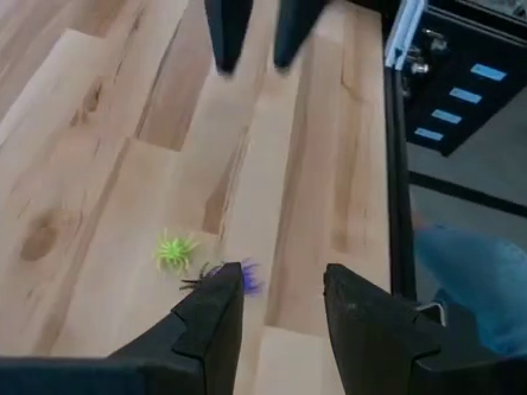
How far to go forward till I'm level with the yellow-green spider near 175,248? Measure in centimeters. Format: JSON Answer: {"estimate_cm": 14.8}
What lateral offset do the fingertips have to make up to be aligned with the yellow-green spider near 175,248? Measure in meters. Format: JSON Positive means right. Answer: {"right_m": -0.065}
